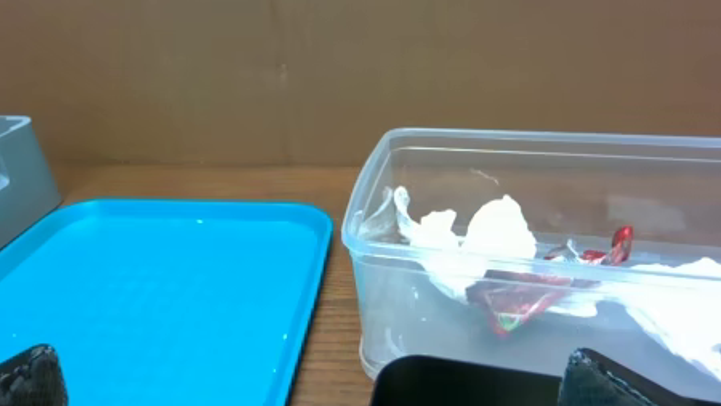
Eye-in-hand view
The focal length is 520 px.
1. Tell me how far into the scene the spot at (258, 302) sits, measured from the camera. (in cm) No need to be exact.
about 41 centimeters
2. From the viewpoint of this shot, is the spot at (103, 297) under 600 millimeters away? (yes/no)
yes
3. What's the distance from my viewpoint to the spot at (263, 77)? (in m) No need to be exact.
about 0.60 meters
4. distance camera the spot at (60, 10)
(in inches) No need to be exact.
about 23 inches
